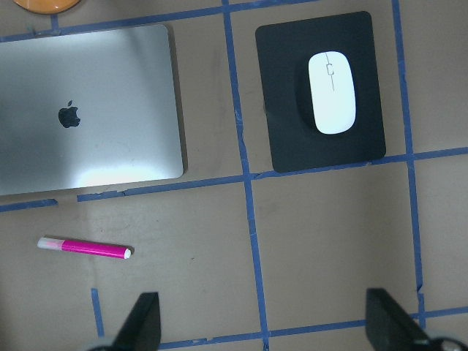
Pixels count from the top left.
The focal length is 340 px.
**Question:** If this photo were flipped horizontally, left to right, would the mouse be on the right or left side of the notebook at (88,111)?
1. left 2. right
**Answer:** 1

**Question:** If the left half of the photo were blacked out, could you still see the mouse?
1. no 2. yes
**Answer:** 2

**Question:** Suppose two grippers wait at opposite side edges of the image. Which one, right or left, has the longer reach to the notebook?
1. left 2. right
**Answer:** 2

